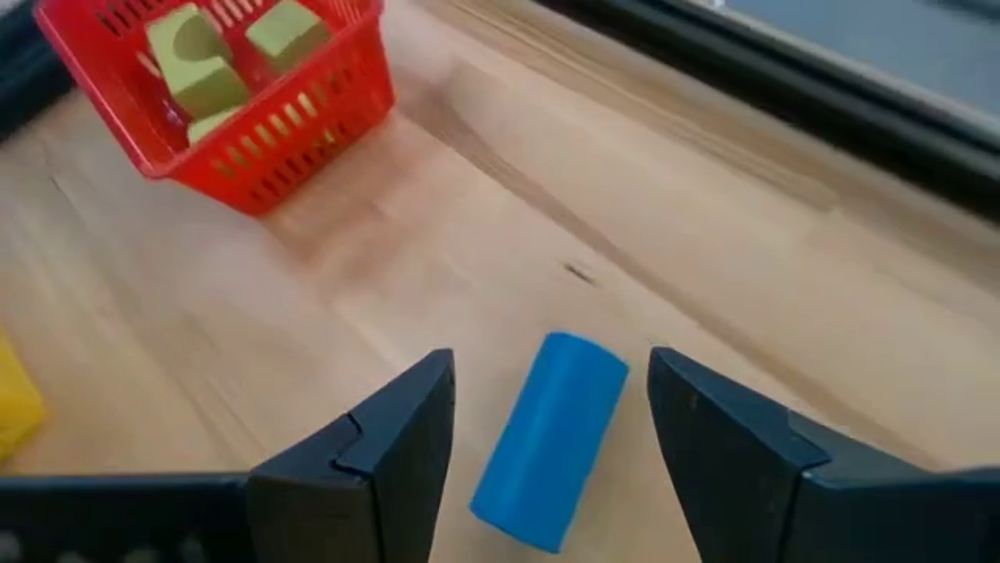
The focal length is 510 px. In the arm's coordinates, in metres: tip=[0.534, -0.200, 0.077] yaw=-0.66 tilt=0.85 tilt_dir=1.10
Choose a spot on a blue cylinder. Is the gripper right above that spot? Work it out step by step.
Blue cylinder: pixel (546, 441)
Spot straight below the gripper: (581, 423)
Gap right in the image ≈ -0.011 m
Gap up in the image ≈ -0.006 m
Image right, in the arm's axes = (cos(yaw), sin(yaw)) = (cos(-0.66), sin(-0.66)) = (0.790, -0.613)
Image up, in the arm's axes = (-sin(yaw), cos(yaw)) = (0.613, 0.790)
Move = gap right · image right + gap up · image up = -0.011 · (0.790, -0.613) + (-0.006) · (0.613, 0.790) = (-0.012, 0.002) m
Target = tip + move = (0.534, -0.200) + (-0.012, 0.002) = (0.522, -0.198) m
Distance to move = √((-0.012)² + 0.002²) = 0.012 m
Lined up (within 0.02 m)? 0.012 < 0.02, so yes
